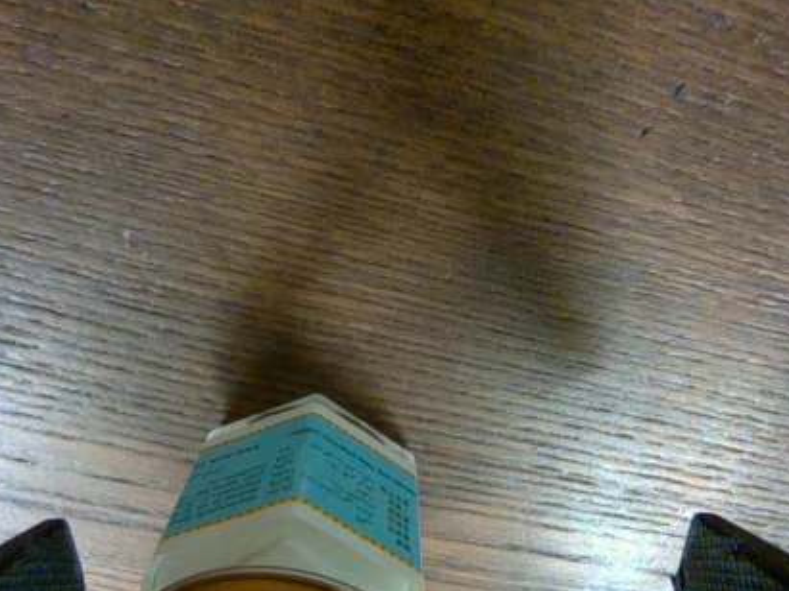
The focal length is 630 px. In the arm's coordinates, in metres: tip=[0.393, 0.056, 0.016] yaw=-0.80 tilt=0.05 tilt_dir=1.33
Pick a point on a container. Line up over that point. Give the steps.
Container: at (283, 578)
Going straight down, the gripper lands at: (382, 551)
Offset right in the picture ≈ -0.011 m
Offset up in the picture ≈ 0.012 m (measured in the arm's xy plane; from this camera angle, the point appears below the landing spot)
Picture right, in the arm's axes = (cos(yaw), sin(yaw)) = (cos(-0.80), sin(-0.80)) = (0.697, -0.717)
Picture up, in the arm's axes = (-sin(yaw), cos(yaw)) = (0.717, 0.697)
Move = offset right × picture right + offset up × picture up = -0.011 × (0.697, -0.717) + 0.012 × (0.717, 0.697) = (0.001, 0.016) m
New position = tip + move = (0.393, 0.056) + (0.001, 0.016) = (0.394, 0.072) m
Length of the move = √(0.001² + 0.016²) = 0.016 m
Already lined up (within 0.02 m)? 0.016 < 0.02, so yes
